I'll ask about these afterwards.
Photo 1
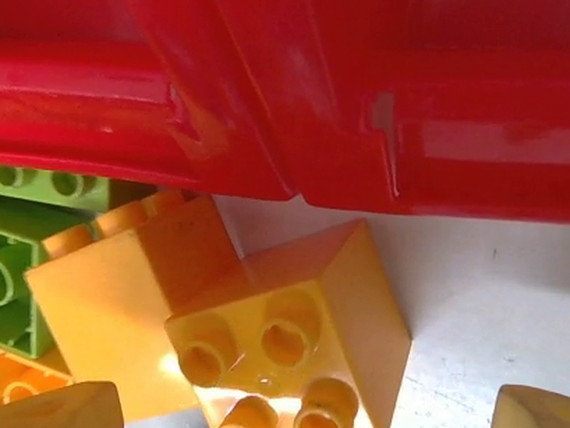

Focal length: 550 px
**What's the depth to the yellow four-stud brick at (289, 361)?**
9.0 centimeters

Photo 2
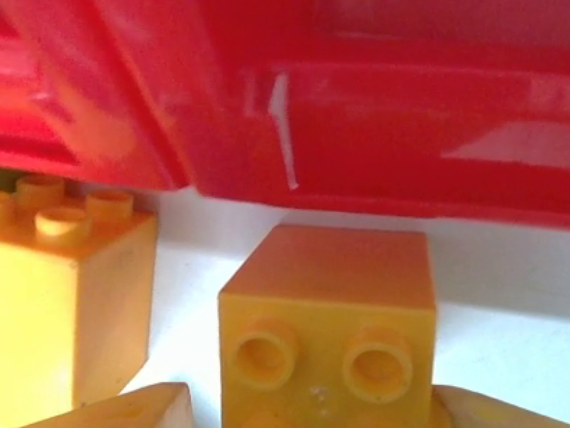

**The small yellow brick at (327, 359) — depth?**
8.0 centimeters

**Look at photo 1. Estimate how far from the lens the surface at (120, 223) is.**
11.1 centimeters

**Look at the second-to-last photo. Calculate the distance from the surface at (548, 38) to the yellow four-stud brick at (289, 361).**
7.3 centimeters

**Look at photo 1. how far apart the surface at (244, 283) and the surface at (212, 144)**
3.5 centimeters

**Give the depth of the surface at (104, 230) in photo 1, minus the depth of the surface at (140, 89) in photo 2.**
5.1 centimeters

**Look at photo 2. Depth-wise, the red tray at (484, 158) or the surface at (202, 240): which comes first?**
The red tray at (484, 158)

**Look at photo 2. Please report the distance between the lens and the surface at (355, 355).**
7.6 centimeters

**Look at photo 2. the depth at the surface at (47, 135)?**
8.2 centimeters

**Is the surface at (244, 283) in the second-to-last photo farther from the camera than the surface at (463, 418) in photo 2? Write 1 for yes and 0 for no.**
1

